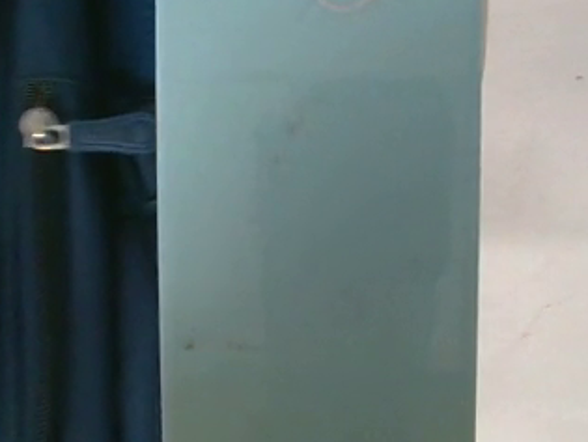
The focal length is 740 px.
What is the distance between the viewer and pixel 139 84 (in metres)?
0.25

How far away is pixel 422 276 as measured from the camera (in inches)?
2.93

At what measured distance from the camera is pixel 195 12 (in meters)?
0.08

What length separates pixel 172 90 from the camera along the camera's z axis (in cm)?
7.6

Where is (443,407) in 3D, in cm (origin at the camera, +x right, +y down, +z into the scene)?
(1.5, 1.9, 7.4)

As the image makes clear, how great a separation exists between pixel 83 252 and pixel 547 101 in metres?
0.16

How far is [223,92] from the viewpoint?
0.07 metres

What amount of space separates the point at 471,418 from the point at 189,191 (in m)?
0.04

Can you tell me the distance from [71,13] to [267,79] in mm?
188

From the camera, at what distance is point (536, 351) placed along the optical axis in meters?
0.24

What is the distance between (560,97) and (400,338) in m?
0.19

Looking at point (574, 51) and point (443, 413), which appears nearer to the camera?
point (443, 413)

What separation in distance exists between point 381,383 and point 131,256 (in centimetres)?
16.7

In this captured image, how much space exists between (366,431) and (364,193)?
0.97 inches

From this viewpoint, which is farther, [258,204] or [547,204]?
[547,204]

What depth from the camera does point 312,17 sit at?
0.07 metres

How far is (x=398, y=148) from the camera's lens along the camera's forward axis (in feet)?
0.24

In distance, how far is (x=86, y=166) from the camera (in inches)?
8.93

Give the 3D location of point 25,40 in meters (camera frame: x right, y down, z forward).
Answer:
(-0.085, -0.058, 0.237)

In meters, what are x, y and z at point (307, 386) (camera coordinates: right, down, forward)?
(0.001, 0.017, 0.075)

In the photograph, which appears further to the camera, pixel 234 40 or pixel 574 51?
pixel 574 51
